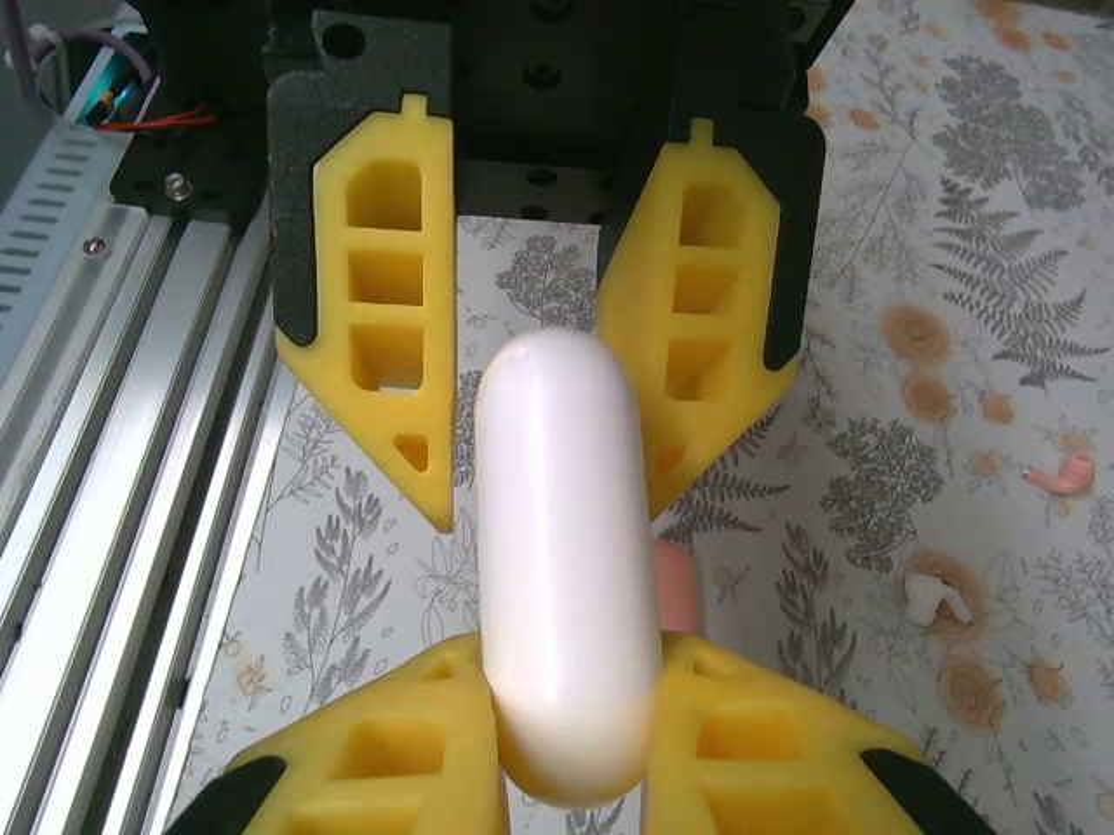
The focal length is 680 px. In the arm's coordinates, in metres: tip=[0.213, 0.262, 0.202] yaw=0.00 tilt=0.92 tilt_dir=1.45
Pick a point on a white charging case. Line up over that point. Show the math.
White charging case: pixel (566, 522)
Spot straight below the gripper: (570, 675)
Gap right in the picture ≈ -0.005 m
Gap up in the picture ≈ 0.013 m
Picture right, in the arm's axes = (cos(yaw), sin(yaw)) = (cos(0.00), sin(0.00)) = (1.000, 0.000)
Picture up, in the arm's axes = (-sin(yaw), cos(yaw)) = (0.000, 1.000)
Move = gap right × picture right + gap up × picture up = -0.005 × (1.000, 0.000) + 0.013 × (0.000, 1.000) = (-0.005, 0.013) m
Target = tip + move = (0.213, 0.262) + (-0.005, 0.013) = (0.208, 0.275) m
Distance to move = √((-0.005)² + 0.013²) = 0.014 m
Lined up already (within 0.02 m)? 0.014 < 0.02, so yes
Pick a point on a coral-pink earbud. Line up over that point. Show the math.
Coral-pink earbud: pixel (1062, 479)
Spot straight below the gripper: (570, 675)
Gap right in the picture ≈ 0.281 m
Gap up in the picture ≈ 0.110 m
Picture right, in the arm's axes = (cos(yaw), sin(yaw)) = (cos(0.00), sin(0.00)) = (1.000, 0.000)
Picture up, in the arm's axes = (-sin(yaw), cos(yaw)) = (0.000, 1.000)
Move = gap right × picture right + gap up × picture up = 0.281 × (1.000, 0.000) + 0.110 × (0.000, 1.000) = (0.281, 0.110) m
Target = tip + move = (0.213, 0.262) + (0.281, 0.110) = (0.494, 0.372) m
Distance to move = √(0.281² + 0.110²) = 0.302 m
Lined up already (within 0.02 m)? 0.302 ≥ 0.02, so no
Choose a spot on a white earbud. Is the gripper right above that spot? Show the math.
White earbud: pixel (932, 597)
Spot straight below the gripper: (570, 675)
Gap right in the picture ≈ 0.189 m
Gap up in the picture ≈ 0.050 m
Picture right, in the arm's axes = (cos(yaw), sin(yaw)) = (cos(0.00), sin(0.00)) = (1.000, 0.000)
Picture up, in the arm's axes = (-sin(yaw), cos(yaw)) = (0.000, 1.000)
Move = gap right × picture right + gap up × picture up = 0.189 × (1.000, 0.000) + 0.050 × (0.000, 1.000) = (0.189, 0.050) m
Target = tip + move = (0.213, 0.262) + (0.189, 0.050) = (0.402, 0.312) m
Distance to move = √(0.189² + 0.050²) = 0.196 m
Lined up (within 0.02 m)? 0.196 ≥ 0.02, so no
